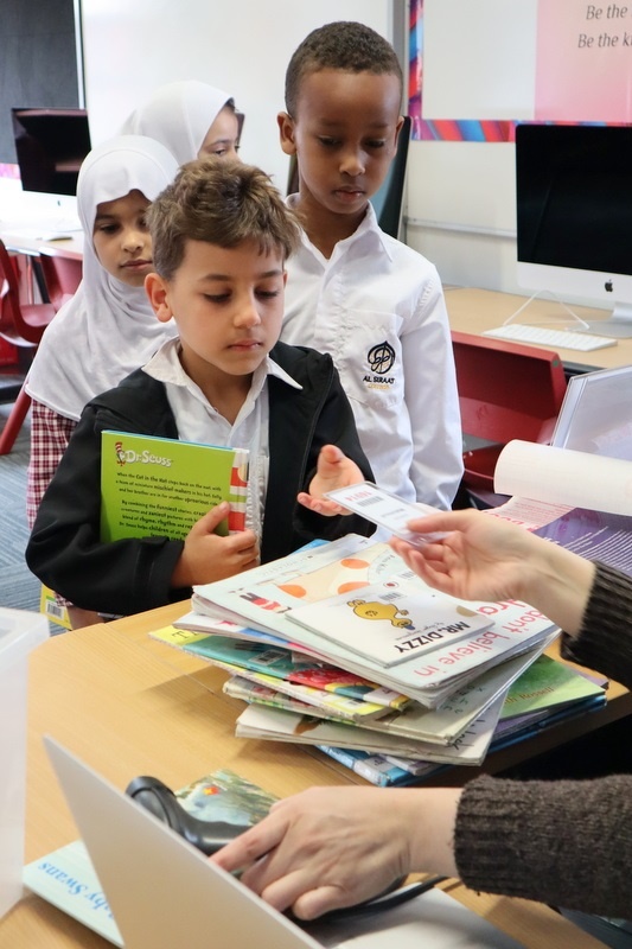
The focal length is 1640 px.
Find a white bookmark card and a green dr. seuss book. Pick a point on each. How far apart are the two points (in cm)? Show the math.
White bookmark card: at (384, 510), depth ≈ 146.6 cm
Green dr. seuss book: at (167, 485), depth ≈ 163.6 cm
Difference in the image plane ≈ 21.1 cm
Depth difference = 163.6 − 146.6 = 17.0 cm
Distance = √(difference in the image plane² + depth difference²) = √(21.1² + 17.0²) = 27.1 cm
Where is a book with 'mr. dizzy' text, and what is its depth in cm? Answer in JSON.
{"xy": [391, 619], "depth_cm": 142.1}
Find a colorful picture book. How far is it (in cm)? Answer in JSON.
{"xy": [350, 578], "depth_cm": 151.6}
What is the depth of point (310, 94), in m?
2.051
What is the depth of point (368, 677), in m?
1.359
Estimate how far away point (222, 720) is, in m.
1.431
